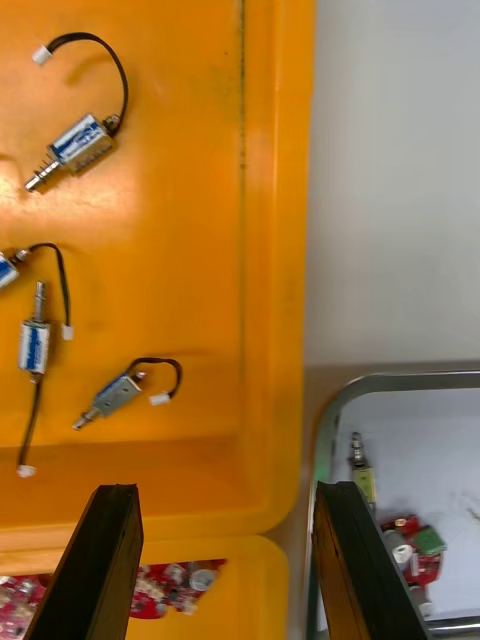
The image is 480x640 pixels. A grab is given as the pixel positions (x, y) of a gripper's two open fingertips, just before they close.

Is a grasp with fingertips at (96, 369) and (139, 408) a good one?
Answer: Yes

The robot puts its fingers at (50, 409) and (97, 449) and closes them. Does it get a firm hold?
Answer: No

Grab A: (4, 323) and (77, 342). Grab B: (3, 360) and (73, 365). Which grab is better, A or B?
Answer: B

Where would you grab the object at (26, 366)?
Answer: [[13, 344], [63, 347]]

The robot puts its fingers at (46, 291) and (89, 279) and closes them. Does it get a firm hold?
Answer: Yes

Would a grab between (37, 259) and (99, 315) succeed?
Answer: No

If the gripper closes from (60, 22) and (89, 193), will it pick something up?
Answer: Yes

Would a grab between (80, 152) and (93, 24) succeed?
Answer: No

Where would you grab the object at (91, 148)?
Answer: [[57, 205], [125, 49]]

